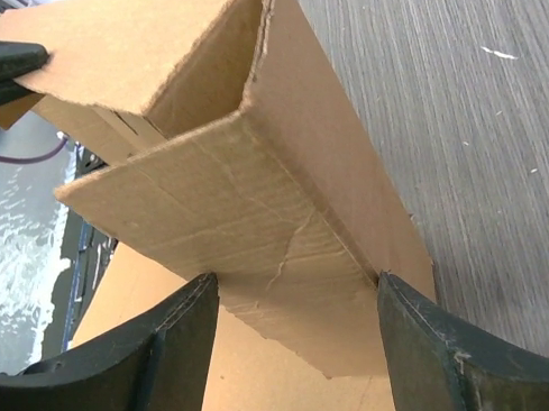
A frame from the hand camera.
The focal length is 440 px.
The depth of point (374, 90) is 31.5 centimetres.
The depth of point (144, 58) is 13.0 centimetres.
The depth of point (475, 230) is 23.4 centimetres.
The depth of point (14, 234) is 62.7 centimetres.
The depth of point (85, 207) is 12.2 centimetres.
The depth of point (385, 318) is 13.3 centimetres.
